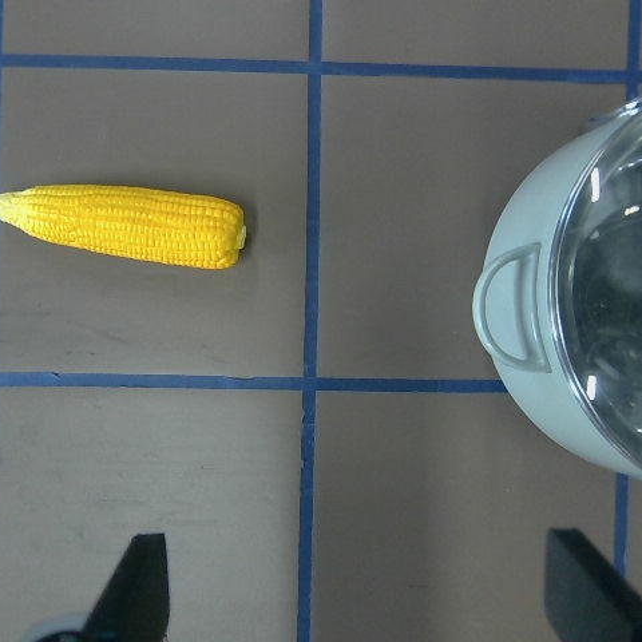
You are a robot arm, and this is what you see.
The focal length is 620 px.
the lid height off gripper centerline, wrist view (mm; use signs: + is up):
79
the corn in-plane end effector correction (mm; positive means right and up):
[-121, 96]
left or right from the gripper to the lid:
right
